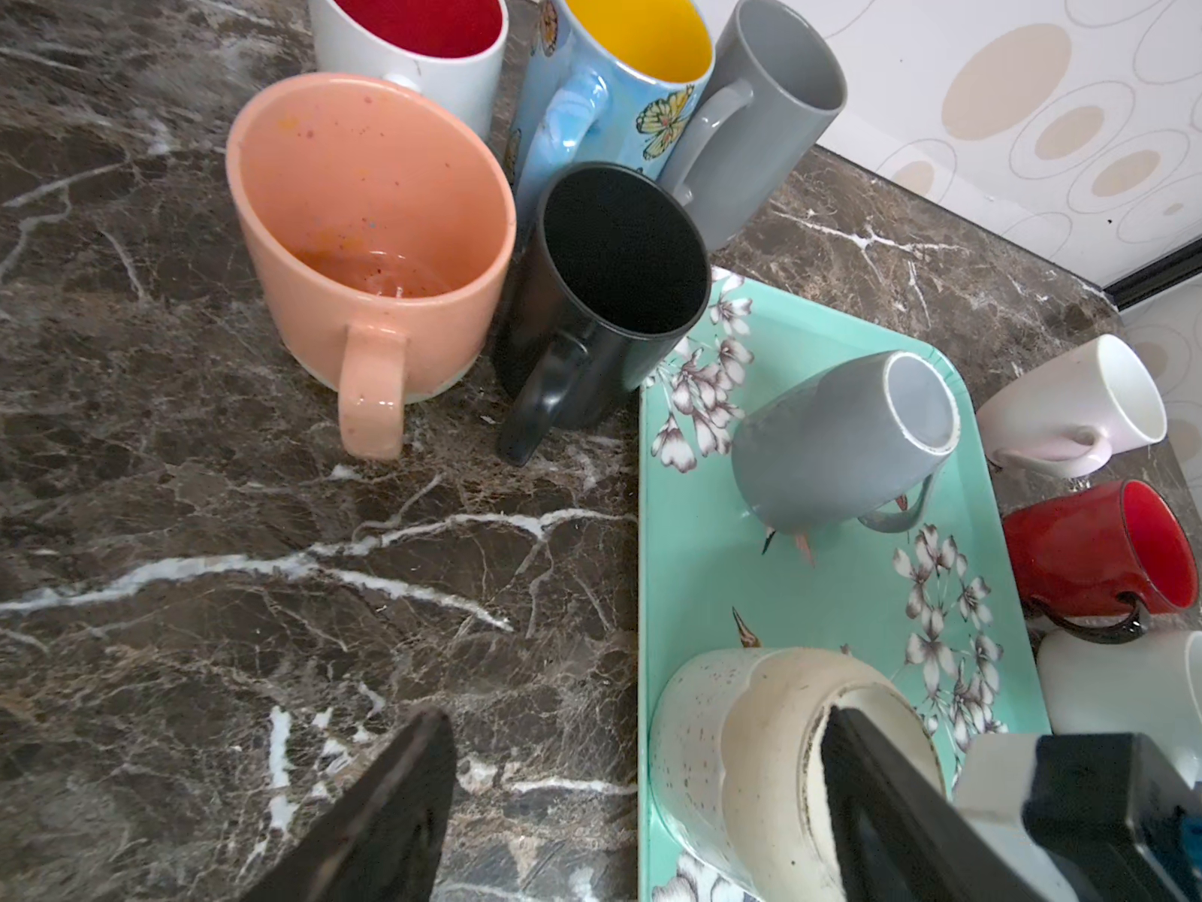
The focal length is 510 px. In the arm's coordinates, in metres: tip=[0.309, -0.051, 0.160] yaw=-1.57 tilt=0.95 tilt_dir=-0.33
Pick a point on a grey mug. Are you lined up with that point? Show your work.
Grey mug: pixel (859, 434)
Spot straight below the gripper: (497, 706)
Gap right in the picture ≈ 0.141 m
Gap up in the picture ≈ 0.110 m
Picture right, in the arm's axes = (cos(yaw), sin(yaw)) = (cos(-1.57), sin(-1.57)) = (0.001, -1.000)
Picture up, in the arm's axes = (-sin(yaw), cos(yaw)) = (1.000, 0.001)
Move = gap right × picture right + gap up × picture up = 0.141 × (0.001, -1.000) + 0.110 × (1.000, 0.001) = (0.110, -0.141) m
Goal = tip + move = (0.309, -0.051) + (0.110, -0.141) = (0.419, -0.192) m
Distance to move = √(0.110² + (-0.141)²) = 0.179 m
Lined up (within 0.02 m)? 0.179 ≥ 0.02, so no
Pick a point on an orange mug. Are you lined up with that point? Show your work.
Orange mug: pixel (368, 186)
Spot straight below the gripper: (497, 706)
Gap right in the picture ≈ -0.085 m
Gap up in the picture ≈ 0.190 m
Picture right, in the arm's axes = (cos(yaw), sin(yaw)) = (cos(-1.57), sin(-1.57)) = (0.001, -1.000)
Picture up, in the arm's axes = (-sin(yaw), cos(yaw)) = (1.000, 0.001)
Move = gap right × picture right + gap up × picture up = -0.085 × (0.001, -1.000) + 0.190 × (1.000, 0.001) = (0.190, 0.085) m
Goal = tip + move = (0.309, -0.051) + (0.190, 0.085) = (0.499, 0.034) m
Distance to move = √(0.190² + 0.085²) = 0.208 m
Lined up (within 0.02 m)? 0.208 ≥ 0.02, so no
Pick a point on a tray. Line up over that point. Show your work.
Tray: pixel (763, 340)
Spot straight below the gripper: (497, 706)
Gap right in the picture ≈ 0.162 m
Gap up in the picture ≈ 0.220 m
Picture right, in the arm's axes = (cos(yaw), sin(yaw)) = (cos(-1.57), sin(-1.57)) = (0.001, -1.000)
Picture up, in the arm's axes = (-sin(yaw), cos(yaw)) = (1.000, 0.001)
Move = gap right × picture right + gap up × picture up = 0.162 × (0.001, -1.000) + 0.220 × (1.000, 0.001) = (0.220, -0.162) m
Goal = tip + move = (0.309, -0.051) + (0.220, -0.162) = (0.529, -0.213) m
Distance to move = √(0.220² + (-0.162)²) = 0.273 m
Lined up before the move (within 0.02 m)? 0.273 ≥ 0.02, so no
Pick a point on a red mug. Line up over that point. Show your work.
Red mug: pixel (1099, 549)
Spot straight below the gripper: (497, 706)
Gap right in the picture ≈ 0.386 m
Gap up in the picture ≈ 0.087 m
Picture right, in the arm's axes = (cos(yaw), sin(yaw)) = (cos(-1.57), sin(-1.57)) = (0.001, -1.000)
Picture up, in the arm's axes = (-sin(yaw), cos(yaw)) = (1.000, 0.001)
Move = gap right × picture right + gap up × picture up = 0.386 × (0.001, -1.000) + 0.087 × (1.000, 0.001) = (0.087, -0.386) m
Goal = tip + move = (0.309, -0.051) + (0.087, -0.386) = (0.396, -0.437) m
Distance to move = √(0.087² + (-0.386)²) = 0.396 m
Lined up before the move (within 0.02 m)? 0.396 ≥ 0.02, so no
